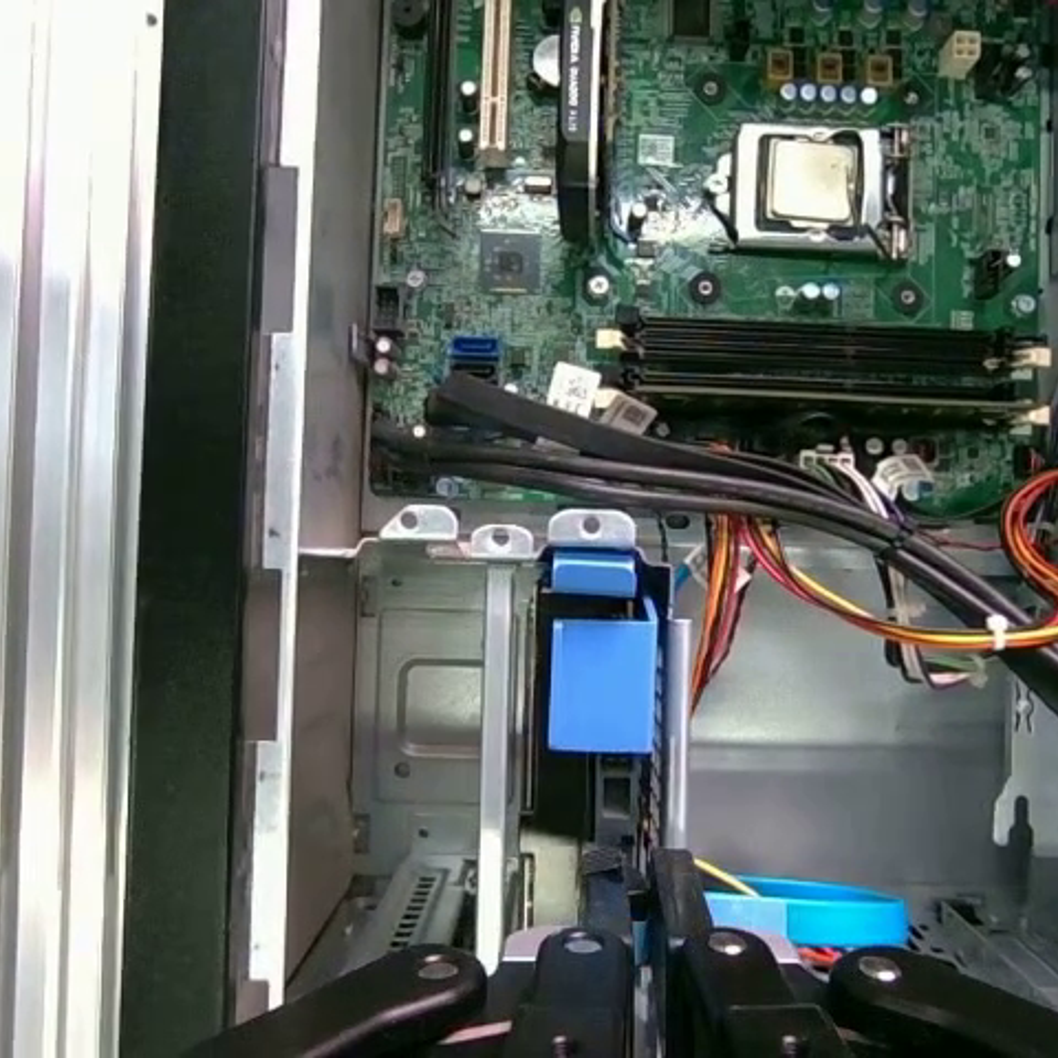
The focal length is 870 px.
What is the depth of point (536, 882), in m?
0.177
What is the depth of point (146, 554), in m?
0.155
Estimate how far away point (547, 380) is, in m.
0.317
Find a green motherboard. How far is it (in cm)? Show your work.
Location: (477, 258)
Edges: (382, 212), (1041, 212)
Apparent span = 1041 - 382 = 659 px
Actual span ≈ 24.5 cm
Depth = focal length · actual span / apparent span = 870 · 24.5 / 659 = 32.3 cm
